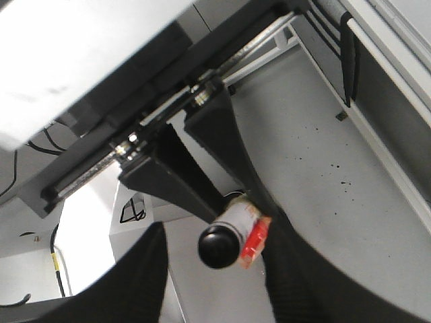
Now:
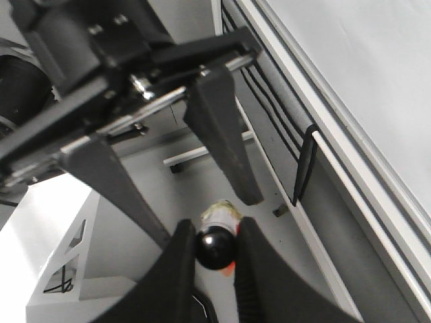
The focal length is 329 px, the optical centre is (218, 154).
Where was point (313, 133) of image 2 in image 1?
[348, 22]
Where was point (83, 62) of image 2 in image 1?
moved
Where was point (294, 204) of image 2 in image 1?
[348, 105]
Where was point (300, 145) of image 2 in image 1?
[338, 39]
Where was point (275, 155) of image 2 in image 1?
[320, 56]
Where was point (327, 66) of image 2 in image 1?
out of view
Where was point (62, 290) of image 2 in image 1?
[136, 219]
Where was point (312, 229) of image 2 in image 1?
[371, 128]
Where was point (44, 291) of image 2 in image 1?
[120, 222]
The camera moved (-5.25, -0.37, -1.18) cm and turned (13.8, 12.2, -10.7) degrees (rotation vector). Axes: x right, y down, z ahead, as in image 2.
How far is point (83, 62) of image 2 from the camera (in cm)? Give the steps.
In image 1: it moved, so can't triangulate
Depth by eye ≈ 14.3 cm
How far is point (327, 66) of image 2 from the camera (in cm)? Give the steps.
In image 1: out of view, so can't triangulate
Depth by eye ≈ 37.6 cm
